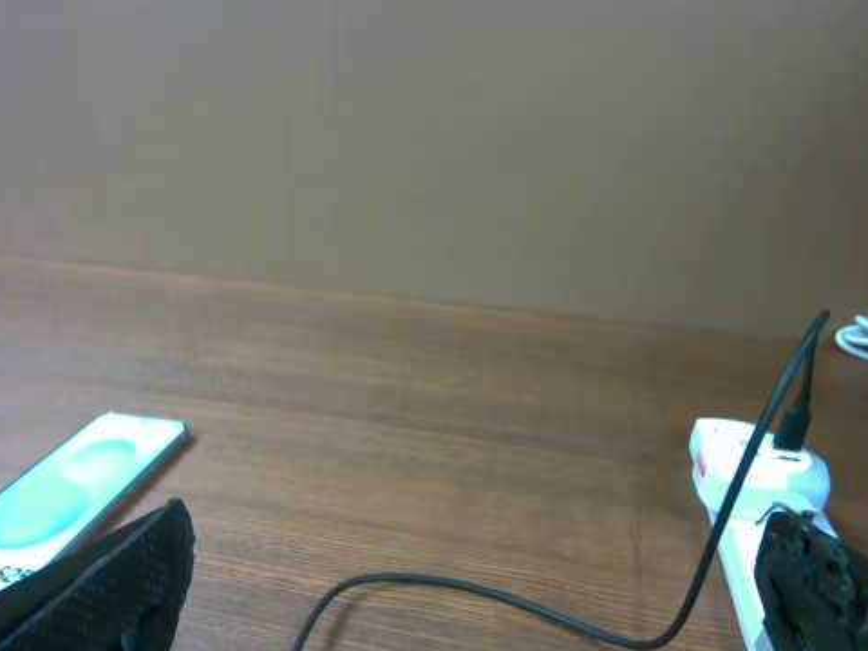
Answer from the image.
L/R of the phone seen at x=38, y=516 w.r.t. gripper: Left.
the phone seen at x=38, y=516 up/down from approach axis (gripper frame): Down 16.0 centimeters.
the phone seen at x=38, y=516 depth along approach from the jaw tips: 17.5 centimeters.
